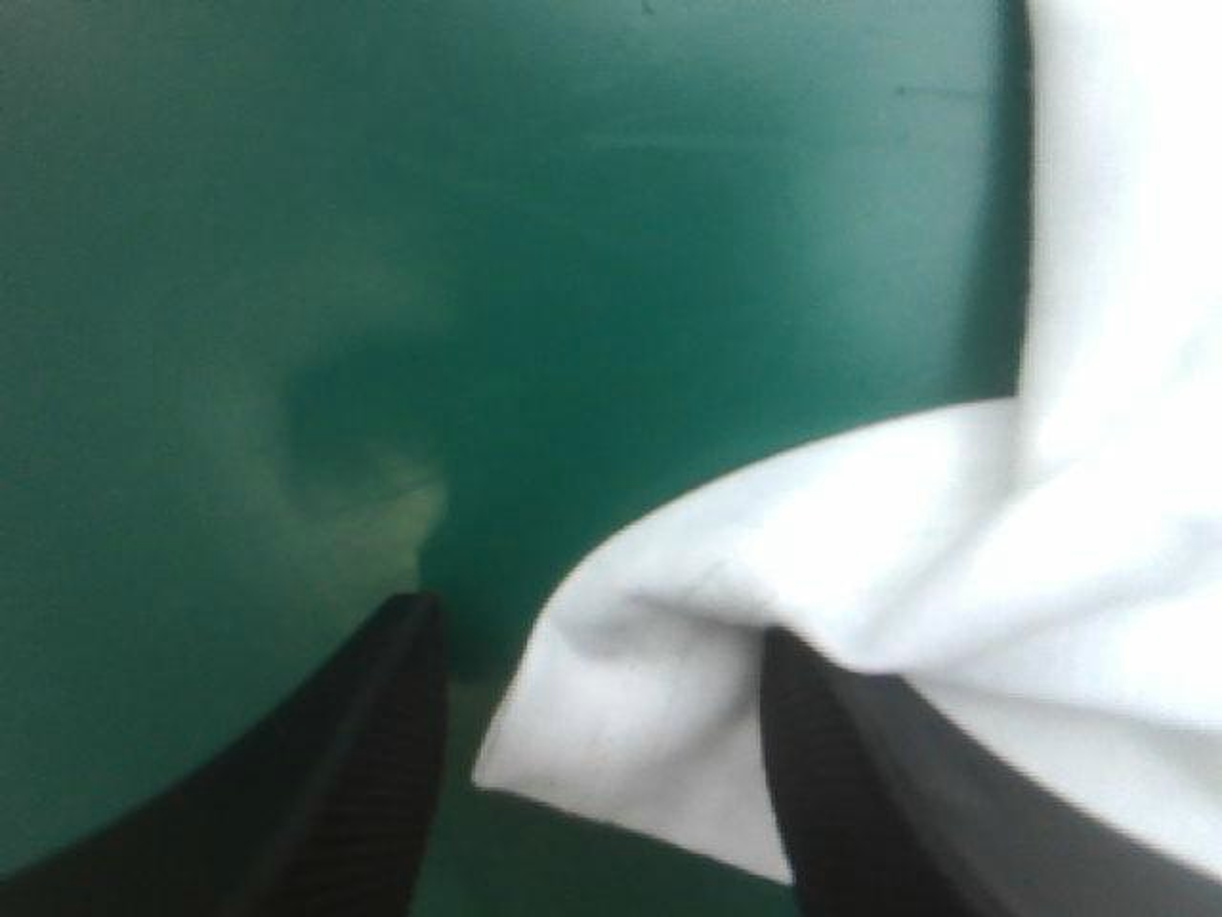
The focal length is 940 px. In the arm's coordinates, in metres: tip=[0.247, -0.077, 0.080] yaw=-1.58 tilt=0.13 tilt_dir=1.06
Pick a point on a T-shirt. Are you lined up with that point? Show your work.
T-shirt: pixel (669, 698)
Spot straight below the gripper: (616, 652)
Gap right in the picture ≈ 0.007 m
Gap up in the picture ≈ -0.006 m
Picture right, in the arm's axes = (cos(yaw), sin(yaw)) = (cos(-1.58), sin(-1.58)) = (-0.009, -1.000)
Picture up, in the arm's axes = (-sin(yaw), cos(yaw)) = (1.000, -0.009)
Move = gap right * picture right + gap up * picture up = 0.007 * (-0.009, -1.000) + (-0.006) * (1.000, -0.009) = (-0.006, -0.007) m
New position = tip + move = (0.247, -0.077) + (-0.006, -0.007) = (0.241, -0.084) m
Distance to move = sqrt((-0.006)^2 + (-0.007)^2) = 0.009 m
Lined up (within 0.02 m)? 0.009 < 0.02, so yes
